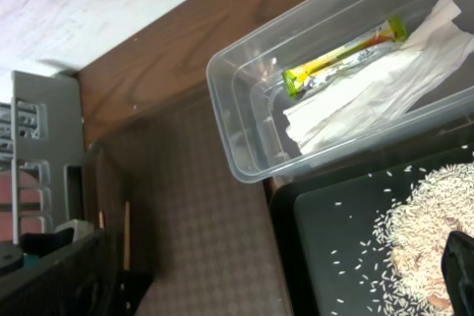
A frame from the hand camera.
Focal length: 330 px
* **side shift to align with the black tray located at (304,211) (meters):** 0.03 to the right
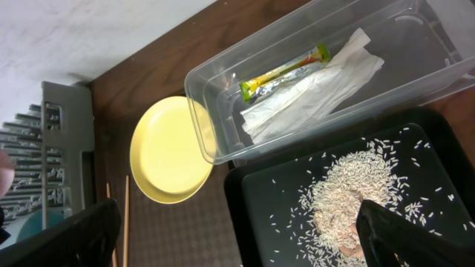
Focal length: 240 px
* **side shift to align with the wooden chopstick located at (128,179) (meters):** 0.21 to the left
